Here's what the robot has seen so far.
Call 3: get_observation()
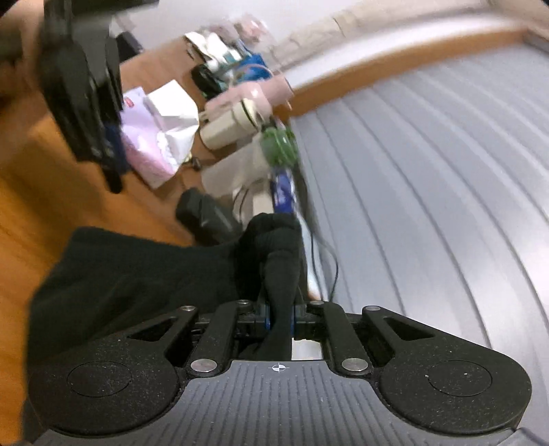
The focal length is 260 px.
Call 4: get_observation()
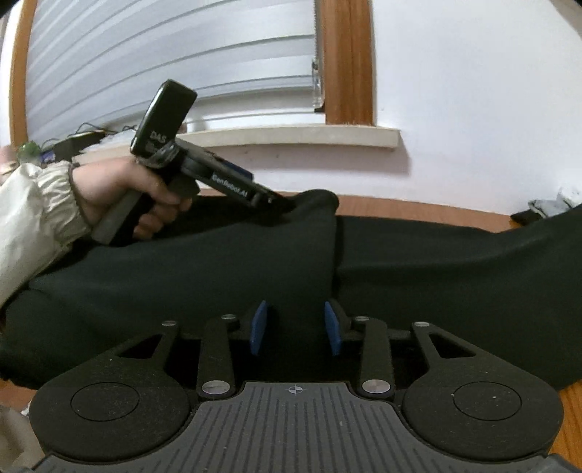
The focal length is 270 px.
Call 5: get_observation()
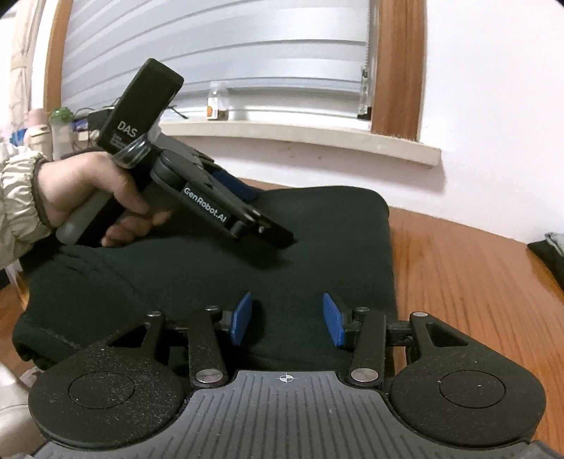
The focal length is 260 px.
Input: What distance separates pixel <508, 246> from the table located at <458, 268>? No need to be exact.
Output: 18 cm
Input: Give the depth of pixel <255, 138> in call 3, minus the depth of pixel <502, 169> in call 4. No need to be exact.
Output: 14 cm
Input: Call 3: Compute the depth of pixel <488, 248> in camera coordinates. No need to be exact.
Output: 34 cm
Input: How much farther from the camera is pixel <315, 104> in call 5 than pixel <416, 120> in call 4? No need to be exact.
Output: 13 cm
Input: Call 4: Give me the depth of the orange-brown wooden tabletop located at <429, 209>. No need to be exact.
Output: 37 cm
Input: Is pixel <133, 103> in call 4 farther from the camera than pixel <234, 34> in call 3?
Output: no
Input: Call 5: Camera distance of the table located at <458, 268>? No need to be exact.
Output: 24 cm
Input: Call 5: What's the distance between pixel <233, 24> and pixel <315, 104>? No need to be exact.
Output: 30 cm
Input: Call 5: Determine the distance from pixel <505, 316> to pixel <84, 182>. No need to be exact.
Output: 37 cm
